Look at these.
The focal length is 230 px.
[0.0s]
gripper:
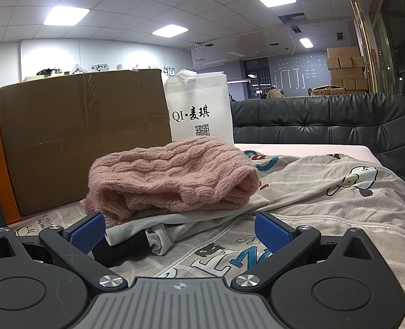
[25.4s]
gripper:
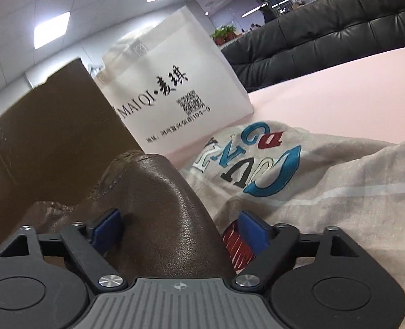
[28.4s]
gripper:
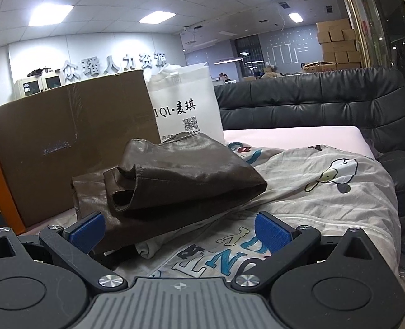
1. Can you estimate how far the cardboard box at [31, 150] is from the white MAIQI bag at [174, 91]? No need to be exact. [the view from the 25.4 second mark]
about 28 centimeters
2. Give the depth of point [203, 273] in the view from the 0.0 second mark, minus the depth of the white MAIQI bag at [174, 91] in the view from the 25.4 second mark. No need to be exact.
-23 centimeters
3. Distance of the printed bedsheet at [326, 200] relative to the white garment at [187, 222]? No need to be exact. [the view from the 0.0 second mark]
about 19 centimeters
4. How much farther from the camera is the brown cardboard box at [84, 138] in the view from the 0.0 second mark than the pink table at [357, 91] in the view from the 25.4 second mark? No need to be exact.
19 centimeters
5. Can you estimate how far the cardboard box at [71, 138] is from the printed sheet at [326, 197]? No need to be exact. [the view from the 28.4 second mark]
about 50 centimeters
